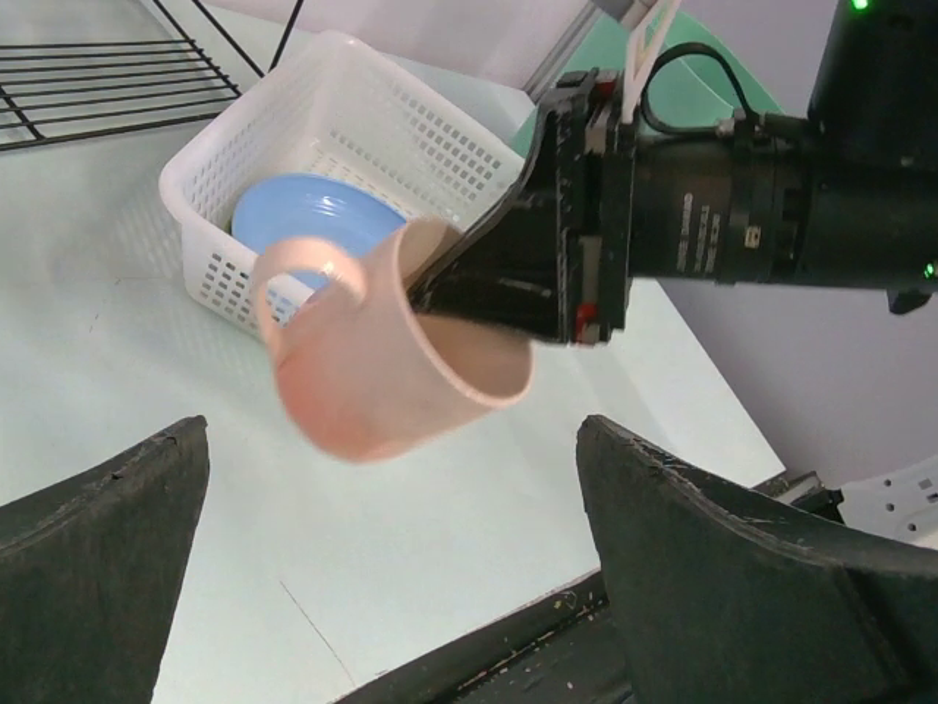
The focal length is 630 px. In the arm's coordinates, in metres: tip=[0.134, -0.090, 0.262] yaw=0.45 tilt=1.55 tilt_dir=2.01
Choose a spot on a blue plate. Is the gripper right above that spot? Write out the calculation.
Blue plate: pixel (301, 204)
Where the gripper would land: (152, 664)
Offset right in the picture ~ 0.033 m
Offset up in the picture ~ 0.364 m
Picture right, in the arm's axes = (cos(yaw), sin(yaw)) = (cos(0.45), sin(0.45)) = (0.900, 0.435)
Picture up, in the arm's axes = (-sin(yaw), cos(yaw)) = (-0.435, 0.900)
Move = offset right * picture right + offset up * picture up = 0.033 * (0.900, 0.435) + 0.364 * (-0.435, 0.900) = (-0.129, 0.342) m
Goal = tip + move = (0.134, -0.090) + (-0.129, 0.342) = (0.005, 0.252) m
Distance to move = sqrt((-0.129)**2 + 0.342**2) = 0.366 m
Lined up (within 0.02 m)? 0.366 >= 0.02, so no
